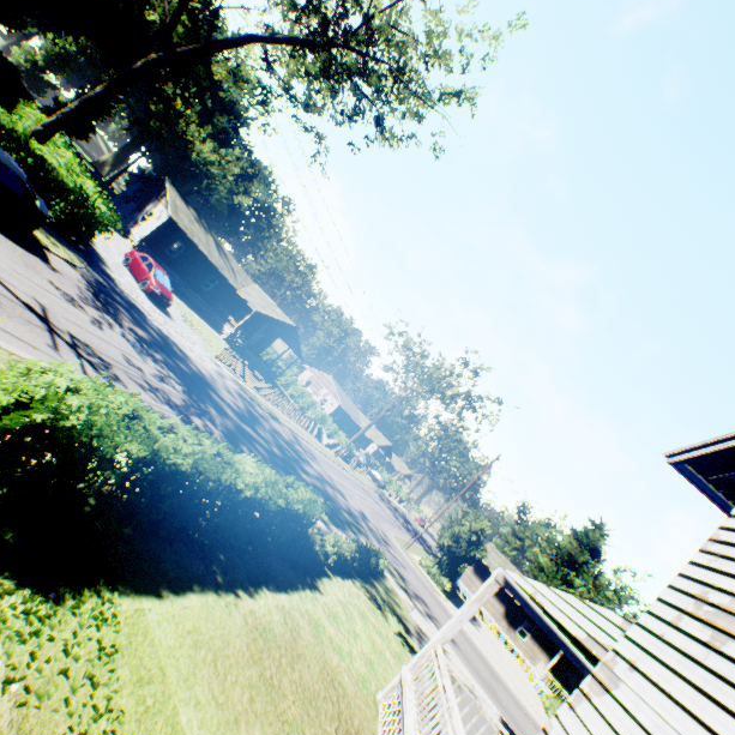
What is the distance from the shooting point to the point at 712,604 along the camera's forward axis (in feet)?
15.5

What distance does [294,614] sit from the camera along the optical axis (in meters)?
9.21

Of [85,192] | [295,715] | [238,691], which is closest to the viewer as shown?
[238,691]

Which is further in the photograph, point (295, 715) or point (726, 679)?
point (295, 715)

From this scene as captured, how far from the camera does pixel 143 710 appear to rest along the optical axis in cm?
454

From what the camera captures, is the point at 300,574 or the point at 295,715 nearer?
the point at 295,715

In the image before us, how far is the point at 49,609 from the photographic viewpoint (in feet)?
14.8

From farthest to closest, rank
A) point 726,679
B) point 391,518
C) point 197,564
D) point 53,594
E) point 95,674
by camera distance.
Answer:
point 391,518, point 197,564, point 53,594, point 95,674, point 726,679

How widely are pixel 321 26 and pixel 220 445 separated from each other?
1763cm

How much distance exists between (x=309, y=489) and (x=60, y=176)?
16560 millimetres

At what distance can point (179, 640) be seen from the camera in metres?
5.75

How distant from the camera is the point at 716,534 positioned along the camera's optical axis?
5.55m

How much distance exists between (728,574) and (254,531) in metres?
8.48

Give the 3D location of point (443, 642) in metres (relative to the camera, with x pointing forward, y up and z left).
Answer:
(9.63, -6.87, -1.87)

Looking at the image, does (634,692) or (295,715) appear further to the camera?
(295,715)

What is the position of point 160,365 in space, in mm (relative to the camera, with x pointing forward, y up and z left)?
(15087, 77, 8231)

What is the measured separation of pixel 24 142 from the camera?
47.6ft

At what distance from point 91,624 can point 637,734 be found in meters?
6.41

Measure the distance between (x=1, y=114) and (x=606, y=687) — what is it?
22.8m

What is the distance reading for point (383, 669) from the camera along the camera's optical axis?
36.3 ft

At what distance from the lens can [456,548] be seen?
110 ft

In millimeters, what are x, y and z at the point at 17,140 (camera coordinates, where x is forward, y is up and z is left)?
(14462, 8639, 13393)

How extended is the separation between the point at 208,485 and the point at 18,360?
15.2 ft
